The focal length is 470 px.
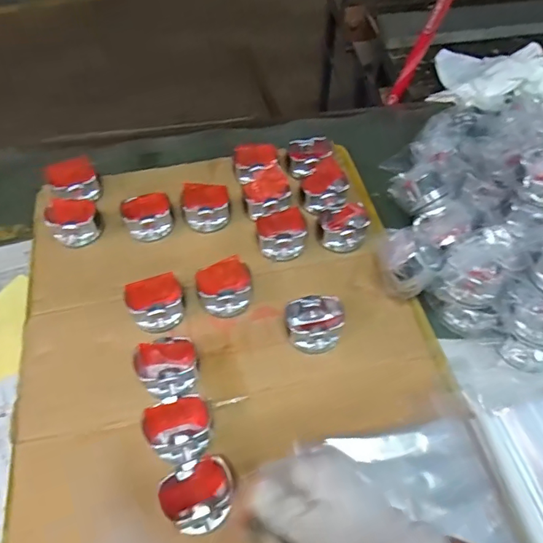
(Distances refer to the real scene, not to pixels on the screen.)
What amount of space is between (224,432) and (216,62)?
1.981 metres

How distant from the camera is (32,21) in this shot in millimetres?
1923

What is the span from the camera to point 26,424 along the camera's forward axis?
0.516 metres

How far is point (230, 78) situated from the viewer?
2166mm

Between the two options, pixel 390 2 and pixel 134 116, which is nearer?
pixel 390 2

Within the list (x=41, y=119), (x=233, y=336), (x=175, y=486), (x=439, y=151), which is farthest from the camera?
(x=41, y=119)

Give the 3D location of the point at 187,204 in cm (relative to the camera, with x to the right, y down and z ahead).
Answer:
(-12.1, -9.6, 67.3)

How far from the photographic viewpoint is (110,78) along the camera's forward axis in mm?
2114

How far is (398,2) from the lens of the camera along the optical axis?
3.449 feet

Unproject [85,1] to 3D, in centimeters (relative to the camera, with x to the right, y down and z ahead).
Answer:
(-78.2, -113.2, 195.4)

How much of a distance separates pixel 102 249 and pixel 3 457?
0.292 metres

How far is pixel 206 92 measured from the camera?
2.195 m

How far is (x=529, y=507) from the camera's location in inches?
18.29

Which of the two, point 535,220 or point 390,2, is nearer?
point 535,220

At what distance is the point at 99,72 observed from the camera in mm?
2095

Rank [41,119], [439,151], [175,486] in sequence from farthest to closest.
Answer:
1. [41,119]
2. [439,151]
3. [175,486]

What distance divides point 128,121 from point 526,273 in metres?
2.091

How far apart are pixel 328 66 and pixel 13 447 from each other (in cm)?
132.6

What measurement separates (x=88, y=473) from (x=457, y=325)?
18.15 inches

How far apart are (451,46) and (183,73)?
1.494 metres

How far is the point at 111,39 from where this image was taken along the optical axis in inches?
80.21

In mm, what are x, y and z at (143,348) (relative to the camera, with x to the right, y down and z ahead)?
(-145, 87, 528)

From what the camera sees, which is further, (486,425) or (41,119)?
(41,119)
